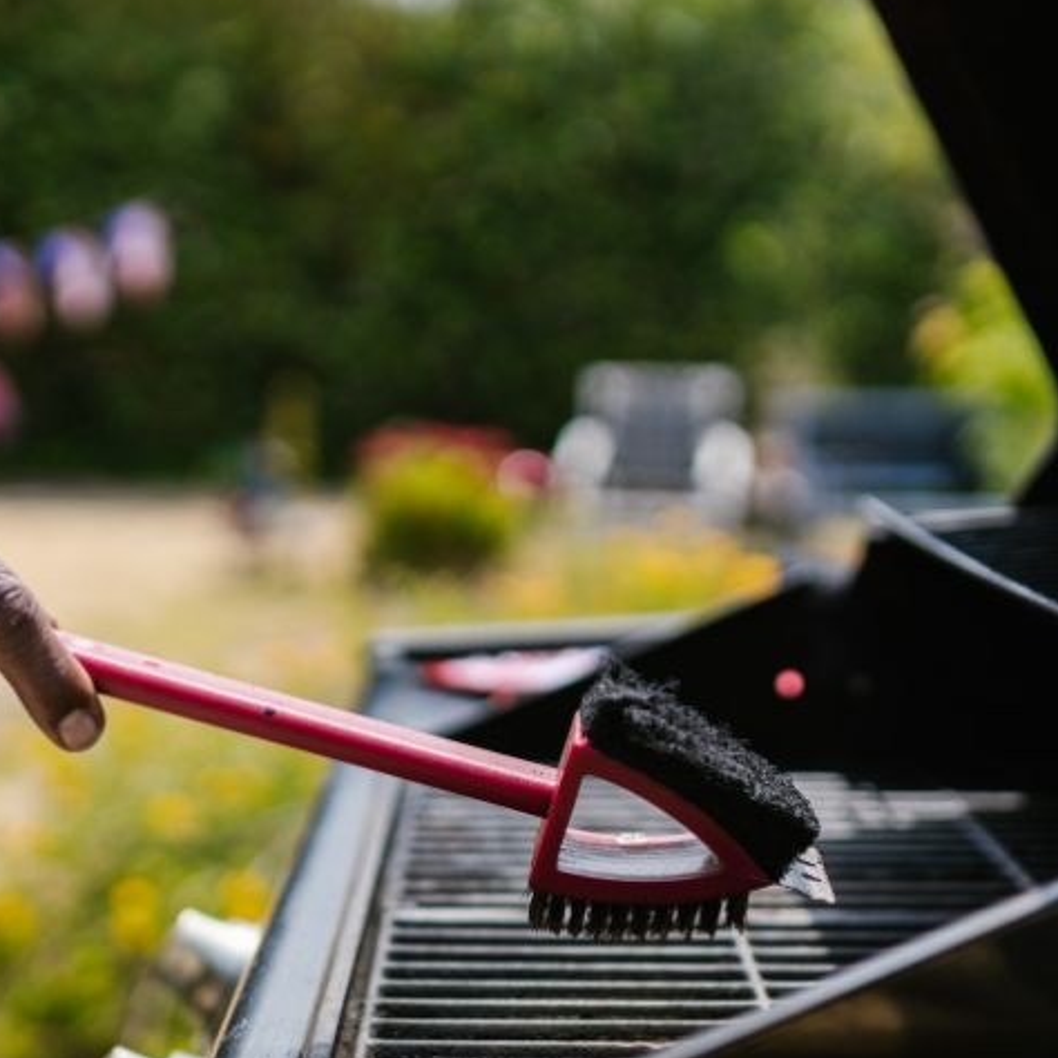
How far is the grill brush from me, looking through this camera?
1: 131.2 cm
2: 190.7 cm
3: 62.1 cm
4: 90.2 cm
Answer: 4
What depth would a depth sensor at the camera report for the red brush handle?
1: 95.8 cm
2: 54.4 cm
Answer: 1
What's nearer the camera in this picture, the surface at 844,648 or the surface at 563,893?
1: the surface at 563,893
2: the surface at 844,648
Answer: 1
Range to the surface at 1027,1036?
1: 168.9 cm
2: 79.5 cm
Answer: 2
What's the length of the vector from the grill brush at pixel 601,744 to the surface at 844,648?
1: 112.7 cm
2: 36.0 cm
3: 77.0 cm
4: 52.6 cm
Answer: 4
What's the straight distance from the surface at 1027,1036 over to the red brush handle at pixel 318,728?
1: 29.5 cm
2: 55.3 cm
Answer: 1
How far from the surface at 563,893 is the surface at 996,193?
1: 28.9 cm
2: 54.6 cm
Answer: 2
